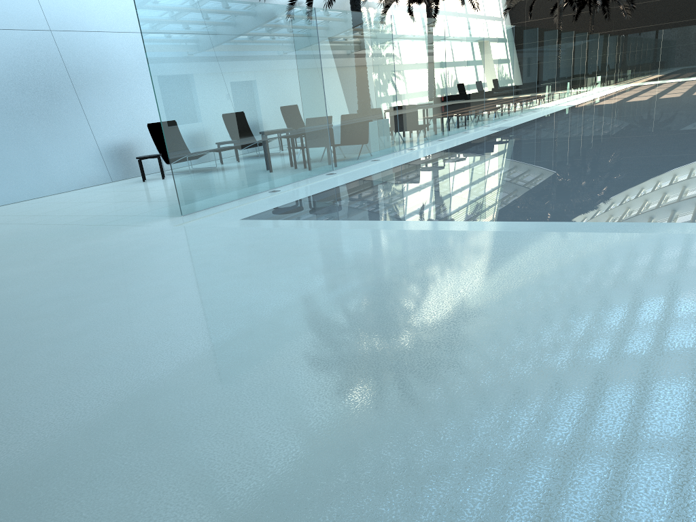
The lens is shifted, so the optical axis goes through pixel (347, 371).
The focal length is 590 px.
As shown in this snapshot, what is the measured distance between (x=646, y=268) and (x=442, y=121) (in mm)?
12305

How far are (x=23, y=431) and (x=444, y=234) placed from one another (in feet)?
13.0

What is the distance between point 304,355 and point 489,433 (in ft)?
4.13

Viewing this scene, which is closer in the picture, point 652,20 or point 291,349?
point 291,349

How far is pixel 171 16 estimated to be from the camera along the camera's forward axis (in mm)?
7547

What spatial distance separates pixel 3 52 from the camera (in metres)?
12.0

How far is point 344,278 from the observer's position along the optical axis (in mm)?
4553

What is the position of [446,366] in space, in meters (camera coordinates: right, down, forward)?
(0.49, -0.02, 2.94)

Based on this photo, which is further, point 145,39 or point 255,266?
point 145,39

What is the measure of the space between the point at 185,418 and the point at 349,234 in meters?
3.68

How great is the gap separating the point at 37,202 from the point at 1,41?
346 cm

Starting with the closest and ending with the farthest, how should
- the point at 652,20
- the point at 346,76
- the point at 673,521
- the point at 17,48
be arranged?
1. the point at 673,521
2. the point at 346,76
3. the point at 17,48
4. the point at 652,20

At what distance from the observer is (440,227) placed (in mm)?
5922

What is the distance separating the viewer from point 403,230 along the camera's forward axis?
5840 mm

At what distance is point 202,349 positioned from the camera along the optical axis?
3522 mm

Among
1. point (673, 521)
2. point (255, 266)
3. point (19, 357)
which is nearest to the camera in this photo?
point (673, 521)

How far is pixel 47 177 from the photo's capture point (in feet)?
41.4

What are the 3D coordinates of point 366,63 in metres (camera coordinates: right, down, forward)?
(0.35, -6.01, 11.58)

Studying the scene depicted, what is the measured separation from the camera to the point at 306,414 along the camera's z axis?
2.65 metres

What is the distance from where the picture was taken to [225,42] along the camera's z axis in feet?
27.6

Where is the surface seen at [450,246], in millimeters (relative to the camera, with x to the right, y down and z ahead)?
(884, -1072, 5087)

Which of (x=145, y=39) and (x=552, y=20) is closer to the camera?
(x=145, y=39)

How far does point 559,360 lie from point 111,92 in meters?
14.5
